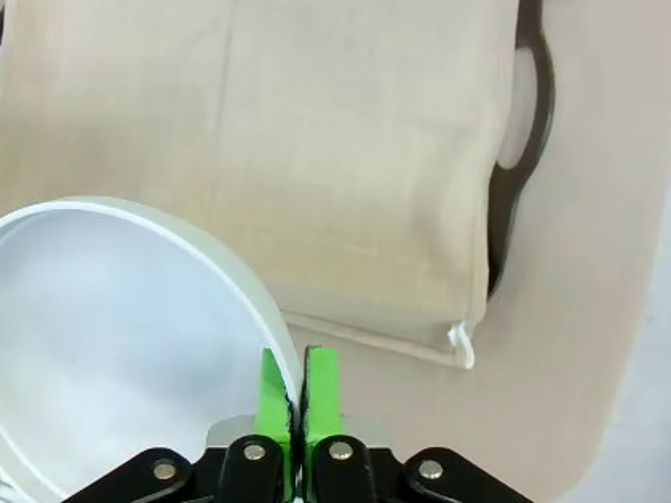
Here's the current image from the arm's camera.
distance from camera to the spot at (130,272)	16 cm.
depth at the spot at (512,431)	42 cm.
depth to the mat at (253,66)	39 cm.
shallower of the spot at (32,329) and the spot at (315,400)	The spot at (315,400).
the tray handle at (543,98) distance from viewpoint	35 cm.
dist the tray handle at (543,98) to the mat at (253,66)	20 cm.
